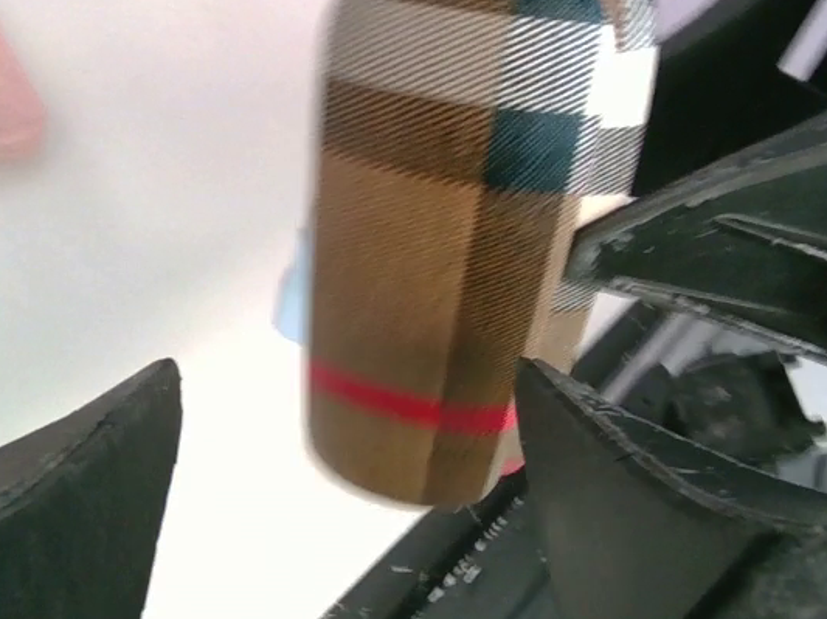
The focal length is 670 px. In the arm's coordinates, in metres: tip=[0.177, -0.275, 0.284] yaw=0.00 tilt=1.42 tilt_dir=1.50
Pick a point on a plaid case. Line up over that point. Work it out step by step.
Plaid case: at (477, 75)
Spot straight below the gripper: (144, 560)
Offset right in the image ≈ 0.003 m
Offset up in the image ≈ 0.041 m
Image right, in the arm's axes = (cos(yaw), sin(yaw)) = (cos(0.00), sin(0.00)) = (1.000, 0.000)
Image up, in the arm's axes = (-sin(yaw), cos(yaw)) = (0.000, 1.000)
Move = offset right · image right + offset up · image up = 0.003 · (1.000, 0.000) + 0.041 · (0.000, 1.000) = (0.003, 0.041) m
Goal = tip + move = (0.177, -0.275) + (0.003, 0.041) = (0.180, -0.234) m
Length of the move = √(0.003² + 0.041²) = 0.041 m
Lined up before moving (within 0.02 m)? 0.041 ≥ 0.02, so no
